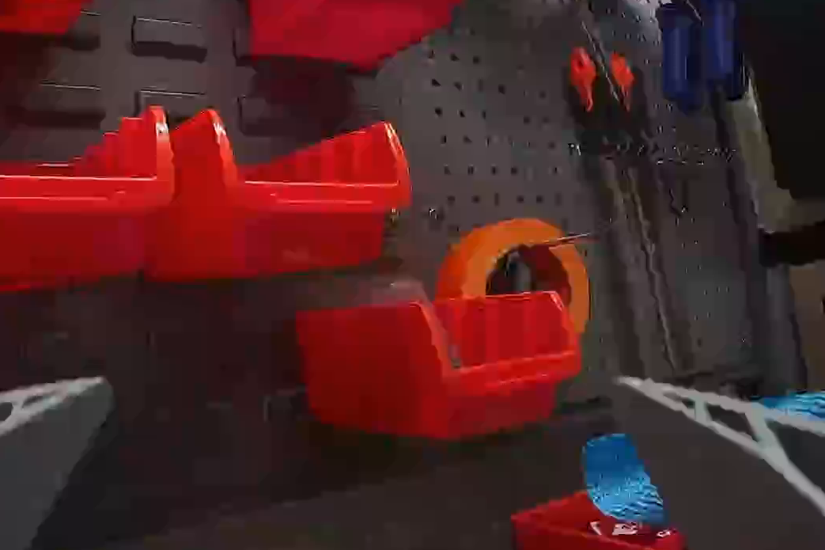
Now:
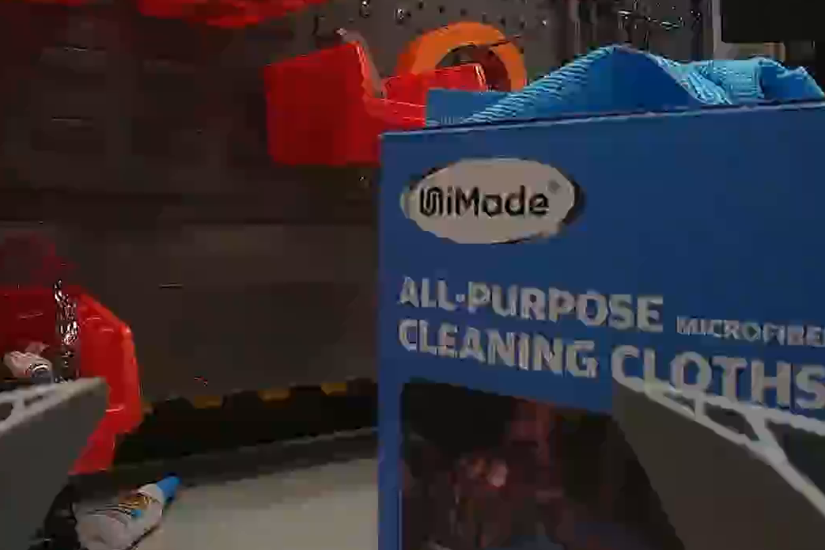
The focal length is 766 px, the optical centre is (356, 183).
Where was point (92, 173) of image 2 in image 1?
[110, 485]
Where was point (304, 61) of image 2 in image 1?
[348, 314]
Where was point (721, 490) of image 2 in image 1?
on the gripper
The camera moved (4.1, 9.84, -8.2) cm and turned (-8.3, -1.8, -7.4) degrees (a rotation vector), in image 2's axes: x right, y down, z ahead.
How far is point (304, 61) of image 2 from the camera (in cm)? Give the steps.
In image 1: (348, 314)
Lens distortion: small
Corrected for the turn = (348, 314) rotated by (8.3, 1.8, 7.4) degrees = (363, 202)
Parallax in y = 202 - 61 = 141 px
Pixels from centre = 202 - 183 = 19 px
Depth = (focal length * move down - pixels from centre * move ahead) / parallax = (766 * 9.84 - 19 * (-8.2)) / 141 = (7537.44 - (-155.8)) / 141 = 7693.24 / 141 = 54.6 cm
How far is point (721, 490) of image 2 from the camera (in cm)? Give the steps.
In image 1: it moves with the camera, so can't triangulate
Estimated depth: about 8.4 cm
